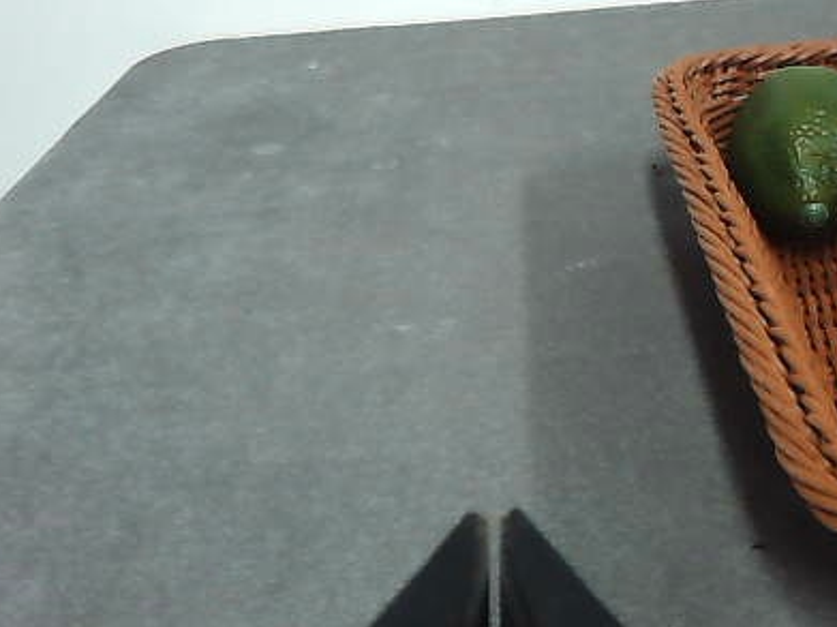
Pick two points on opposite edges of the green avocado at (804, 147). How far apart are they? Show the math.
Physical size ≈ 7.0 cm
Opposite edges: (804, 67), (804, 242)
Size in the image = 242 - 67 = 175 px
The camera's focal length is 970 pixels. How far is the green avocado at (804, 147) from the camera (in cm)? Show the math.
Distance = focal length · physical size / size in the image = 970 · 7.0 / 175 = 38.8 cm
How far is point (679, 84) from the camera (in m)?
0.395
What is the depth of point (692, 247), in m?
0.409
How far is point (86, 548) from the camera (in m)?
0.291
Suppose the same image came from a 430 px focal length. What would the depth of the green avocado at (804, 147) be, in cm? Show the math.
Distance = focal length · physical size / size in the image = 430 · 7.0 / 175 = 17.2 cm
